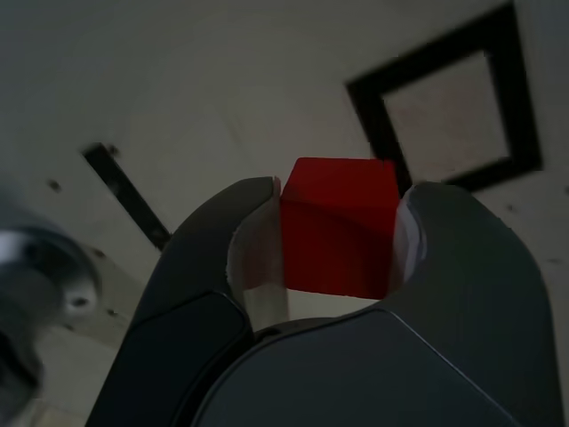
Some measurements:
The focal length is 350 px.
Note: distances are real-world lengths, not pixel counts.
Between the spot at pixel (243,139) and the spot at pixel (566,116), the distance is 8.0 inches.
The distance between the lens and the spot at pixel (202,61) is 8.5 inches.
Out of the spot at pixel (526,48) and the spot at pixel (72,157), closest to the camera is the spot at pixel (526,48).
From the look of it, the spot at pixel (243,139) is 9.4 inches from the camera.
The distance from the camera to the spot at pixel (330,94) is 8.6 inches.
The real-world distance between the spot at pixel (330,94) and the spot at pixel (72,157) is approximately 7.7 inches.
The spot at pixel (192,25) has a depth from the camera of 8.2 inches.
